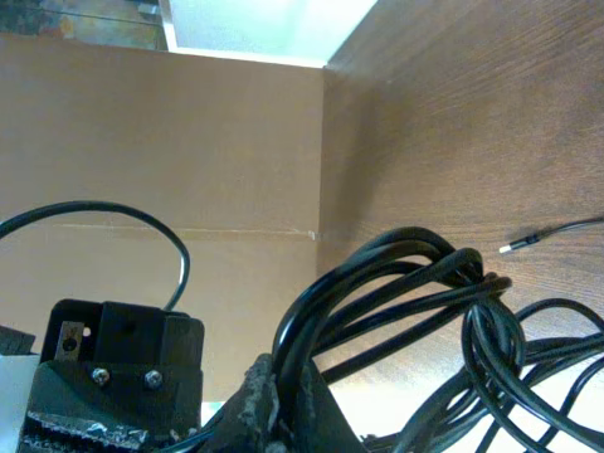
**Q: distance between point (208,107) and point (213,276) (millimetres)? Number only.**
387

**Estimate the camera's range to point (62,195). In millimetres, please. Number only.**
859

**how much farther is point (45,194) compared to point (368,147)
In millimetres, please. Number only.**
122

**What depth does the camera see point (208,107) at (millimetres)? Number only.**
931

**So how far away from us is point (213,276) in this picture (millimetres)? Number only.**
937

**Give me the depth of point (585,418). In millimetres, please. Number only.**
309

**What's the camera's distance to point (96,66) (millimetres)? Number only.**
875

